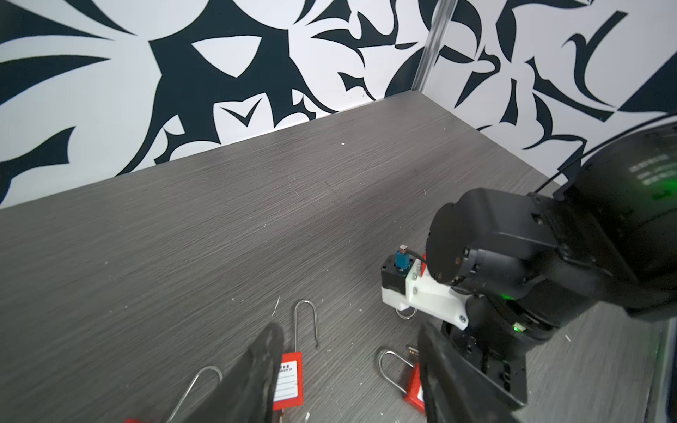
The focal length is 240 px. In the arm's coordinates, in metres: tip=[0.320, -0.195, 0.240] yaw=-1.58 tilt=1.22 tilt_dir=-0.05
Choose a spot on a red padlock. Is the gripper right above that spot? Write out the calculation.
Red padlock: pixel (412, 392)
Going straight down, the gripper lands at: (319, 403)
Offset right in the image ≈ 0.101 m
Offset up in the image ≈ 0.008 m
Image right, in the arm's axes = (cos(yaw), sin(yaw)) = (cos(-1.58), sin(-1.58)) = (-0.009, -1.000)
Image up, in the arm's axes = (-sin(yaw), cos(yaw)) = (1.000, -0.009)
Move = offset right · image right + offset up · image up = 0.101 · (-0.009, -1.000) + 0.008 · (1.000, -0.009) = (0.007, -0.101) m
Goal = tip + move = (0.320, -0.195) + (0.007, -0.101) = (0.327, -0.296) m
Distance to move = √(0.007² + (-0.101)²) = 0.101 m
Lined up (within 0.02 m)? 0.101 ≥ 0.02, so no
